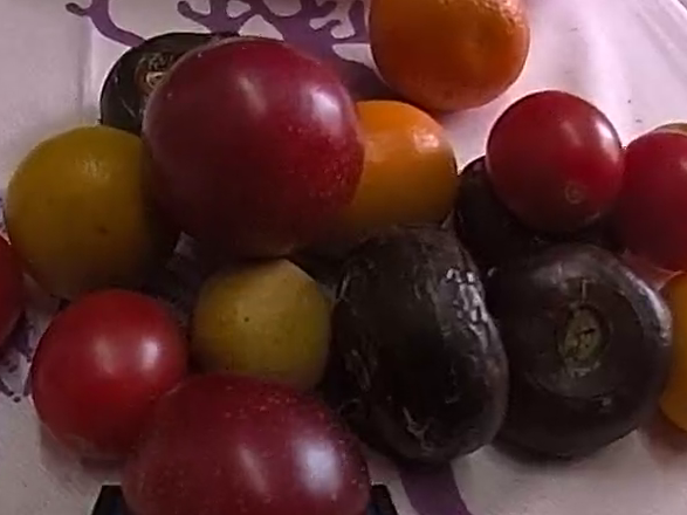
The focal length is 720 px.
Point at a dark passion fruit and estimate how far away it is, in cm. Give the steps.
Location: (419, 342)
Opposite edges: (373, 238), (448, 463)
Size in the image = sqrt((448 - 373)^2 + (463 - 238)^2) = 237 px
Real size ≈ 4.1 cm
Distance = focal length * real size / size in the image = 720 * 4.1 / 237 = 12.5 cm
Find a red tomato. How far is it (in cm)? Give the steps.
Location: (109, 371)
Opposite edges: (54, 439), (154, 297)
Size in the image = sqrt((154 - 54)^2 + (439 - 297)^2) = 174 px
Real size ≈ 3.1 cm
Distance = focal length * real size / size in the image = 720 * 3.1 / 174 = 12.8 cm
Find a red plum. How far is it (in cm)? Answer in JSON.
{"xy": [247, 494], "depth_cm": 9.9}
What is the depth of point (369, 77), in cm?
20.2
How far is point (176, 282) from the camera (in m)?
0.156
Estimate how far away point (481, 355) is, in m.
0.112
